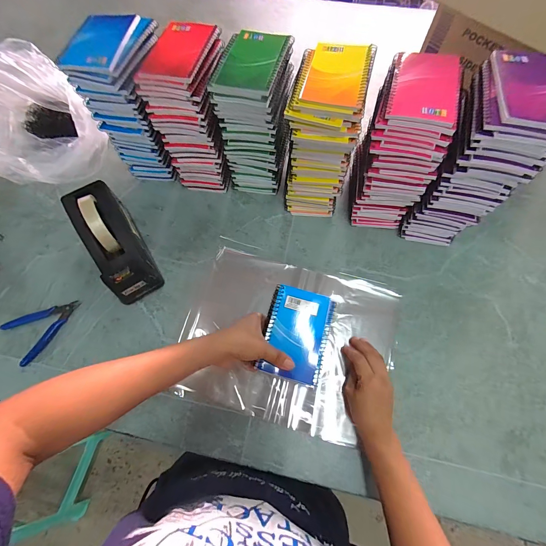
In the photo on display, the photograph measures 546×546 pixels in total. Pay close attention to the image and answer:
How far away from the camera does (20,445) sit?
8.86 inches

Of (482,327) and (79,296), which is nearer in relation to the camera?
(482,327)

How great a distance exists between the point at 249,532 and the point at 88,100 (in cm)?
64.2

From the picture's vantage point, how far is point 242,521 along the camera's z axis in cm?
26.9

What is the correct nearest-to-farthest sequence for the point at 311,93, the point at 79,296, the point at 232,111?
the point at 311,93 → the point at 232,111 → the point at 79,296

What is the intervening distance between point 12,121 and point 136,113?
1.292 feet

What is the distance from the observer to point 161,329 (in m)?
0.48

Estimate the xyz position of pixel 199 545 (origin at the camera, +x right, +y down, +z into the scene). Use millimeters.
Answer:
(-56, 208, 211)

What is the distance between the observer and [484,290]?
490mm

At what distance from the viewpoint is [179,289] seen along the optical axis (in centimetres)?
50.9

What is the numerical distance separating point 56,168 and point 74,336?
34.4 centimetres

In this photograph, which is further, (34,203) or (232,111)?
(34,203)

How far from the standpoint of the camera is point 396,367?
0.44 m

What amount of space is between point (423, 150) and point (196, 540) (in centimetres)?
47.5

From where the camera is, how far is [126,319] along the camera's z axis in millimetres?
497

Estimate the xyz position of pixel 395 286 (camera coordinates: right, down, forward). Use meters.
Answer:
(0.217, 0.024, 0.493)

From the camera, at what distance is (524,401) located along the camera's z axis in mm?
418

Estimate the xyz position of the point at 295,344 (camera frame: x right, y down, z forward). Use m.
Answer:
(0.032, 0.104, 0.402)

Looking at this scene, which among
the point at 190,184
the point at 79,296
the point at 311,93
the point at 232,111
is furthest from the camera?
the point at 190,184

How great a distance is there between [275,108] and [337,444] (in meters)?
0.52

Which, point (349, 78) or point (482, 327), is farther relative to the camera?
point (482, 327)

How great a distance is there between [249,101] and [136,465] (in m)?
1.43

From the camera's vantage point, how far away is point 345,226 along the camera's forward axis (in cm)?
54.2
